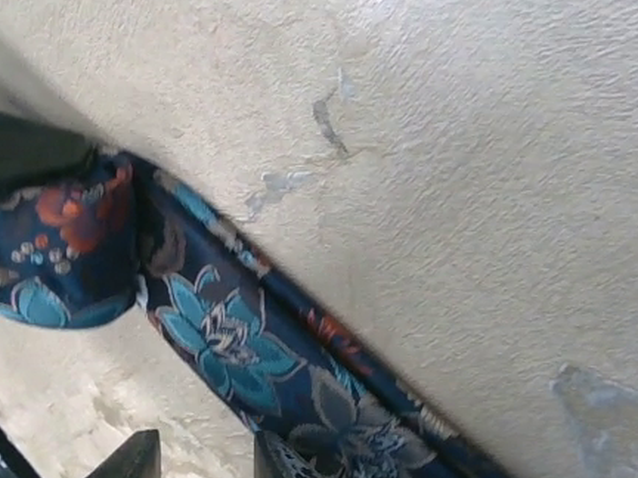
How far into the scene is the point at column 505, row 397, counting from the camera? In camera coordinates, the point at column 505, row 397 has a depth of 12.9cm.
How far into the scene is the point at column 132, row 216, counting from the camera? In camera coordinates, the point at column 132, row 216 has a depth of 14.9cm.
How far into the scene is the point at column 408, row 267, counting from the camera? In camera coordinates, the point at column 408, row 267 has a depth of 12.8cm.
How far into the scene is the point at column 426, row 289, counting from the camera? In camera coordinates, the point at column 426, row 289 has a depth of 12.9cm.
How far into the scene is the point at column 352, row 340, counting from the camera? In camera coordinates, the point at column 352, row 340 has a depth of 14.2cm.
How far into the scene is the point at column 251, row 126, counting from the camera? In camera coordinates, the point at column 251, row 126 has a depth of 13.5cm.
